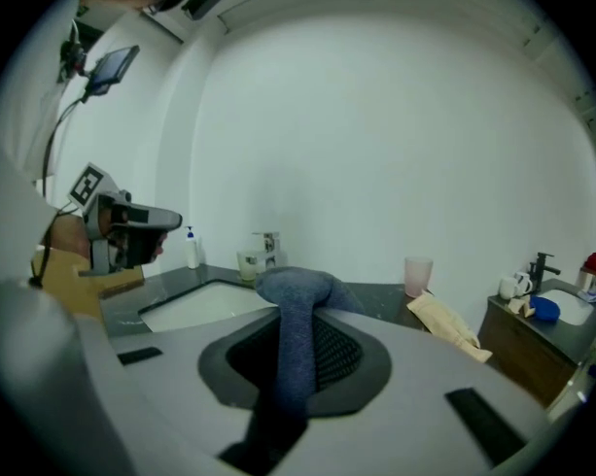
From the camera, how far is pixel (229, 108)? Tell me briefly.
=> 572mm or so.
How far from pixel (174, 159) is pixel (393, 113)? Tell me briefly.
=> Looks like 1024mm.
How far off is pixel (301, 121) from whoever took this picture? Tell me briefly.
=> It's 480mm away.
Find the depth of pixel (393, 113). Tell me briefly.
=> It's about 373mm away.
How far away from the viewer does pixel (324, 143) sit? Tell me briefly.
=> About 467mm from the camera.
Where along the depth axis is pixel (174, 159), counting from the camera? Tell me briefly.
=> 583mm from the camera.
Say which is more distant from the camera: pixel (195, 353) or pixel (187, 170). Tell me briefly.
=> Probably pixel (187, 170).
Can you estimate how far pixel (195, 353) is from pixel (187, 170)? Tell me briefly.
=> Best guess: 952mm.
